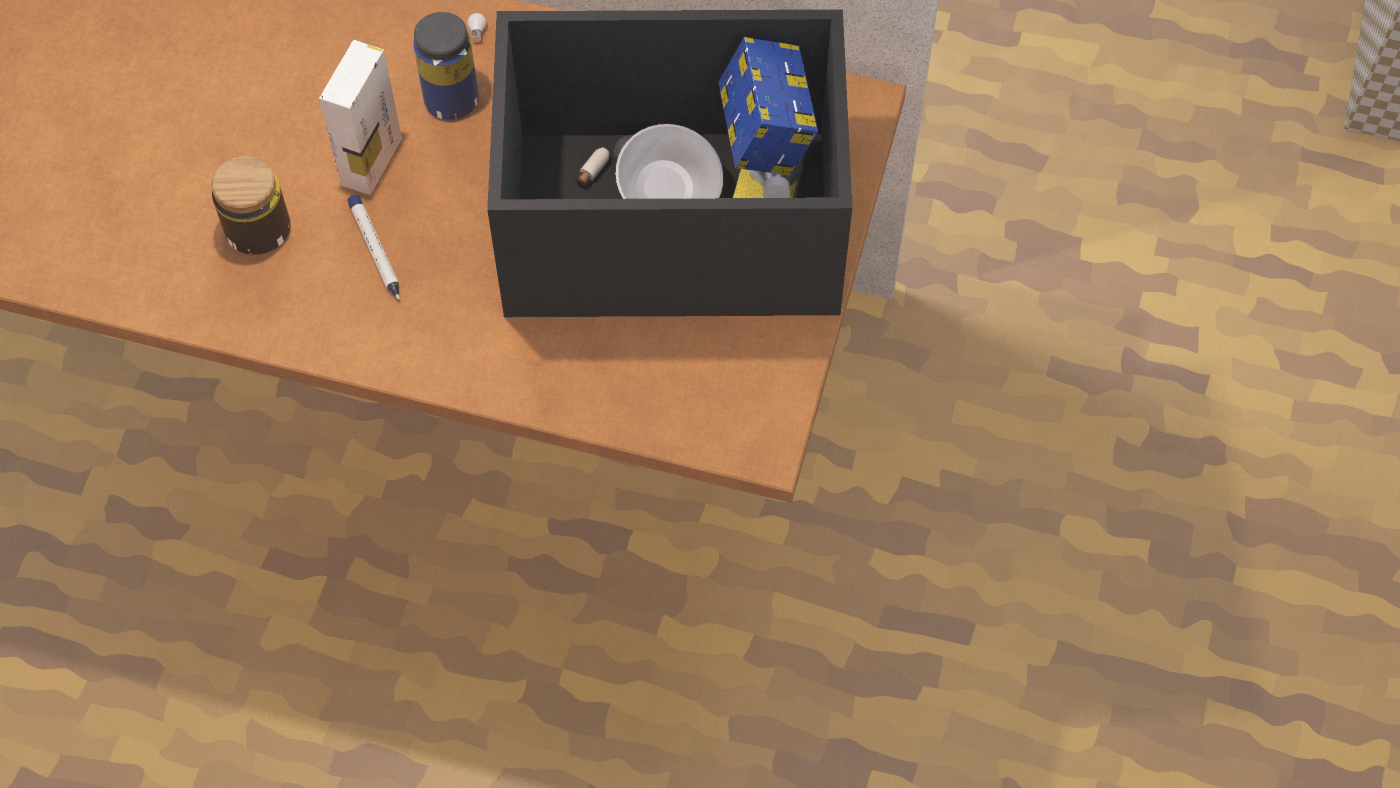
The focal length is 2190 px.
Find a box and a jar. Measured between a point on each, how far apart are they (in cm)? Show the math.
Box: pixel (361, 117), depth: about 244.1 cm
Jar: pixel (445, 65), depth: about 250.2 cm
Offset across the image: about 11.0 cm
Depth offset = 250.2 - 244.1 = 6.1 cm
Straight-line distance = sqrt(offset across the image^2 + depth offset^2) = sqrt(11.0^2 + 6.1^2) = 12.6 cm
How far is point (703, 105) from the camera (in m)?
2.54
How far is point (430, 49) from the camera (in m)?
2.49
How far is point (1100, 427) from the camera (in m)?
3.17
